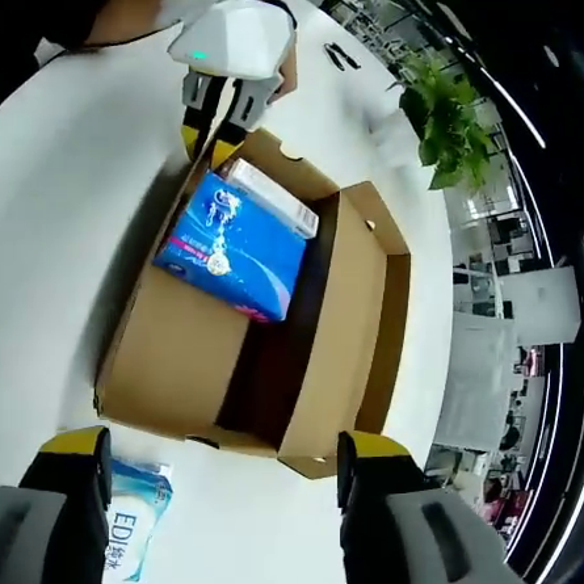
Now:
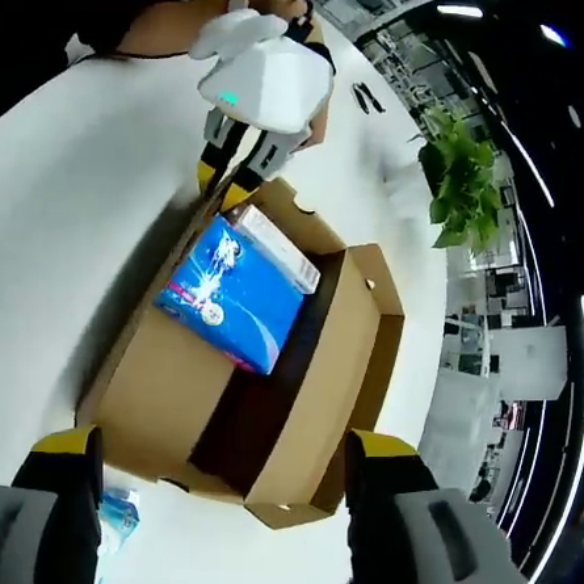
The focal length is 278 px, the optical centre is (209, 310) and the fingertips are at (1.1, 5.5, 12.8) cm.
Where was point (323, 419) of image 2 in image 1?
[346, 361]
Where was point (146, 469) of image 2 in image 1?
[171, 428]
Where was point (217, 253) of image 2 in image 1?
[213, 207]
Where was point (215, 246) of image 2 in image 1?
[210, 199]
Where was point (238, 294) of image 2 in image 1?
[241, 242]
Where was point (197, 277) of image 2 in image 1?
[197, 230]
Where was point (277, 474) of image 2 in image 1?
[307, 422]
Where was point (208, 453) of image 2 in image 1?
[234, 410]
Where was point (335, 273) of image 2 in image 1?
[332, 216]
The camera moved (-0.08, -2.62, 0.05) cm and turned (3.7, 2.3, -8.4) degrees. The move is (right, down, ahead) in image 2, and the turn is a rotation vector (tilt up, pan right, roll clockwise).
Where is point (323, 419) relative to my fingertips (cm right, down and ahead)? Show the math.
In image 1: (346, 361)
Lens distortion: too large to triangulate
Depth by eye ~ 27.4 cm
Right of the camera ~ 12.6 cm
Down from the camera ~ 12.1 cm
From the fingertips = (right, down, depth) - fingertips = (12.6, 12.1, 27.4) - (1.1, 5.5, 12.8) = (11.5, 6.6, 14.6) cm
Would the fingertips close on that exact spot? no
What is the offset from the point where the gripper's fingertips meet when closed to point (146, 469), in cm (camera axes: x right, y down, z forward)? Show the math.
In image 1: (171, 428)
Lens distortion: too large to triangulate
Depth by eye ~ 18.9 cm
Right of the camera ~ -5.0 cm
Down from the camera ~ 12.5 cm
From the fingertips = (right, down, depth) - fingertips = (-5.0, 12.5, 18.9) - (1.1, 5.5, 12.8) = (-6.1, 7.0, 6.1) cm
Would the fingertips close on that exact spot? no
